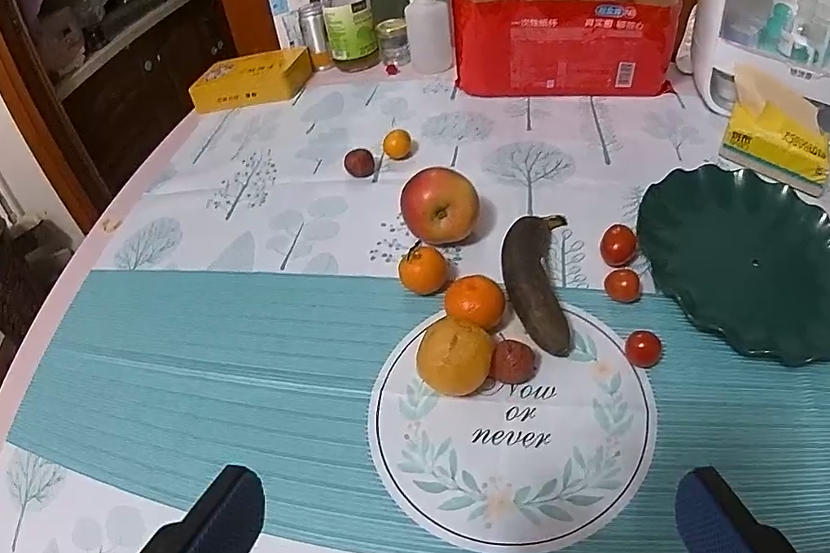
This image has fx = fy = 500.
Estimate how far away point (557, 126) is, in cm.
56.3
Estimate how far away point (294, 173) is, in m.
0.540
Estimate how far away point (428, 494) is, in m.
0.319
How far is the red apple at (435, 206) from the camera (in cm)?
42.6
